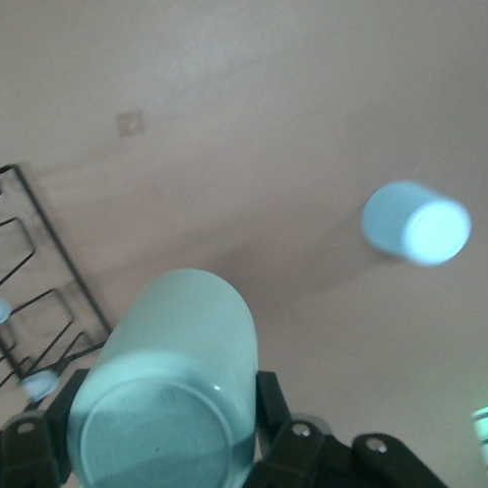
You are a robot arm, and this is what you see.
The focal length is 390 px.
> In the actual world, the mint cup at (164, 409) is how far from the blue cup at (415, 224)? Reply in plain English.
Close to 308 millimetres.
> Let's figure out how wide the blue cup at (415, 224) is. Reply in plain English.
Somewhere near 72 millimetres.
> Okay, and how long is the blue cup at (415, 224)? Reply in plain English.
I'd say 102 millimetres.
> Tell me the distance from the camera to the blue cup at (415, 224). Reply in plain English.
Maybe 342 millimetres.
